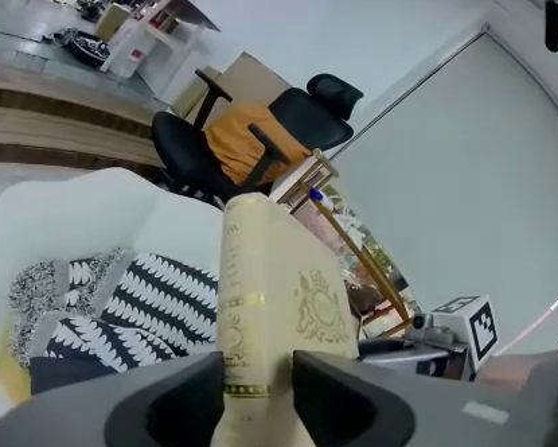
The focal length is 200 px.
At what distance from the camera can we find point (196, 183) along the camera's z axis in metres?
0.69

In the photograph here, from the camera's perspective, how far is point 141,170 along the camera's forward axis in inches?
41.78

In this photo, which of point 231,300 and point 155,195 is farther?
point 155,195

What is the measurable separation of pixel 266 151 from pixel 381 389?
0.73 meters

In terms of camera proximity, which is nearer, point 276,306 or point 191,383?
point 191,383

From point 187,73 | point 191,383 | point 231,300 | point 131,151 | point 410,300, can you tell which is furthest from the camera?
point 187,73

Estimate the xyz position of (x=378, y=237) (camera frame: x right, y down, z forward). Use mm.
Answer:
(627, 77, 1219)

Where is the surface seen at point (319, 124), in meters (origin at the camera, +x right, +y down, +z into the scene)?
(0.210, -0.511, 1.012)

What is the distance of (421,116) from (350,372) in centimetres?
155.3

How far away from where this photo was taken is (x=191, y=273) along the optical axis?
1.496 feet

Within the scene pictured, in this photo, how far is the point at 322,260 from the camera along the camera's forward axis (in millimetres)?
186

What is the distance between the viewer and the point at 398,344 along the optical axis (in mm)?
211

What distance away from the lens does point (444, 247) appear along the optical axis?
105.9 cm

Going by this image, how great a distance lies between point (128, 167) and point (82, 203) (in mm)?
842

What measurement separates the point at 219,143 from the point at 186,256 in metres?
0.68

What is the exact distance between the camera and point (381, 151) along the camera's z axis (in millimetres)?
1213

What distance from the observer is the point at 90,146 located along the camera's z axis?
79.7 cm

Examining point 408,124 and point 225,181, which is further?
point 408,124

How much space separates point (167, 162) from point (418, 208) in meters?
1.33

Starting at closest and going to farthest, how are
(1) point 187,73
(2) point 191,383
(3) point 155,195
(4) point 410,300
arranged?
1. (2) point 191,383
2. (3) point 155,195
3. (4) point 410,300
4. (1) point 187,73

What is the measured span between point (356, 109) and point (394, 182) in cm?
48.1

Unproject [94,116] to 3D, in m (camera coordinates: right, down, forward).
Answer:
(-1.065, -0.689, 0.881)

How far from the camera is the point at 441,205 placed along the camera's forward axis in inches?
42.22
